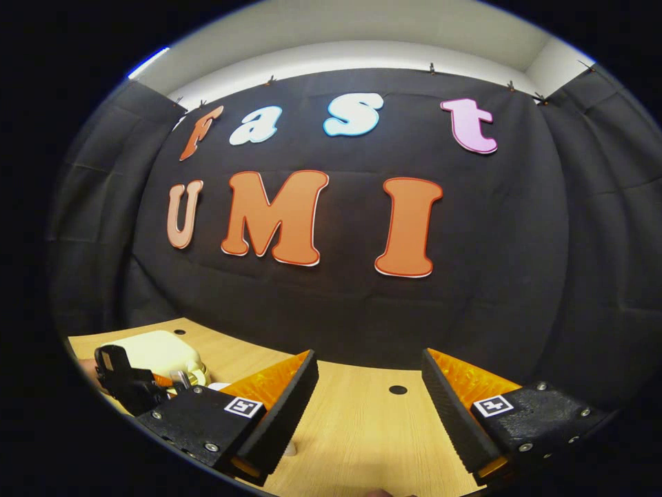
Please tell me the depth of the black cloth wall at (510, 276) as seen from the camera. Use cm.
48.2 centimeters.
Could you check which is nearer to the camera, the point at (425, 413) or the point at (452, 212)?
The point at (425, 413), I think.
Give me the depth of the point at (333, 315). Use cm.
Its depth is about 62.4 centimeters.
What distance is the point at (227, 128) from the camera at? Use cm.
Estimated at 73.5 centimeters.
